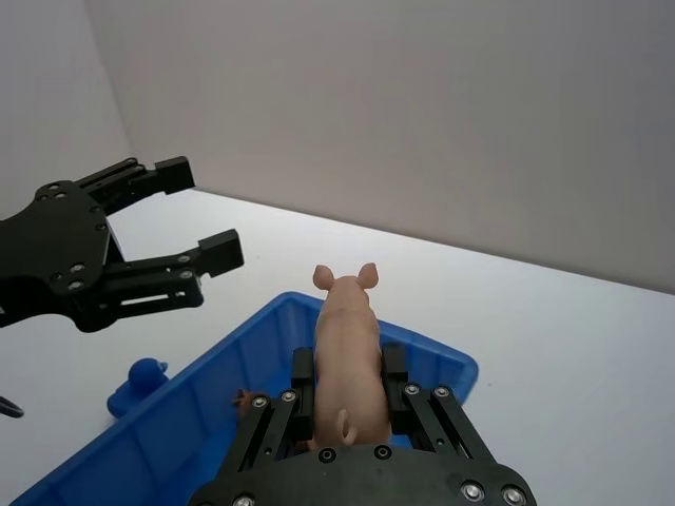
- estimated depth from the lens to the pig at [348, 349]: 15.3 centimeters
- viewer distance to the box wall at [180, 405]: 29.1 centimeters
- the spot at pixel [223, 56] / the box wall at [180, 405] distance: 51.8 centimeters
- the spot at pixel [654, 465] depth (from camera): 29.5 centimeters
